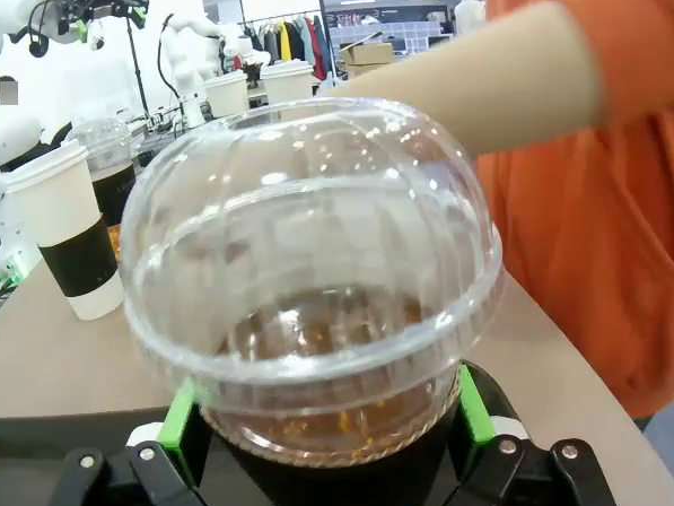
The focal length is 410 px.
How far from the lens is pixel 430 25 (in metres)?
4.85

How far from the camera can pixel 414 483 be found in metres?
0.10

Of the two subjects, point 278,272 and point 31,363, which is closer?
point 278,272

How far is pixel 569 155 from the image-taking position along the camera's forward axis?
0.28 metres

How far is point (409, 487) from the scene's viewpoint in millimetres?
99

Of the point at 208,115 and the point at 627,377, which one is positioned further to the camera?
the point at 208,115

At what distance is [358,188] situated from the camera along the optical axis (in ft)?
0.26

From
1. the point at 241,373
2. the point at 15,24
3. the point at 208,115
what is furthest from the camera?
the point at 208,115

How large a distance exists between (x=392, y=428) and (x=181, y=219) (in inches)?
2.50

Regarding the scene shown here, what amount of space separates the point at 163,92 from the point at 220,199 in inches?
115.02

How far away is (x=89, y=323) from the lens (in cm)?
35.5

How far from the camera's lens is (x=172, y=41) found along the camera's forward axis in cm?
210.4

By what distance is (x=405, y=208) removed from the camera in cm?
8.0

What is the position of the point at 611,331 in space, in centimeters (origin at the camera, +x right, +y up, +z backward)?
(23.3, -6.5, -28.9)

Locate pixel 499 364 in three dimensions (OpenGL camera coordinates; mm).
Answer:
(107, -73, -248)

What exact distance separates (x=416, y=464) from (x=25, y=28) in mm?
986

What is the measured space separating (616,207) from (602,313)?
92mm

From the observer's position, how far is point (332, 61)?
4186 millimetres

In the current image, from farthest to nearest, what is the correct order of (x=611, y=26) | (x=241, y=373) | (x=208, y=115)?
(x=208, y=115)
(x=611, y=26)
(x=241, y=373)

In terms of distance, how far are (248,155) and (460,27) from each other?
5.39 metres

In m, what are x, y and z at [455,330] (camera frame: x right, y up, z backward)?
(0.024, -0.015, -0.079)

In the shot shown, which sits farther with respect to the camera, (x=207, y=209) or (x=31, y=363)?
(x=31, y=363)

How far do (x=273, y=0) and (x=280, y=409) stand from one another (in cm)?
496.0
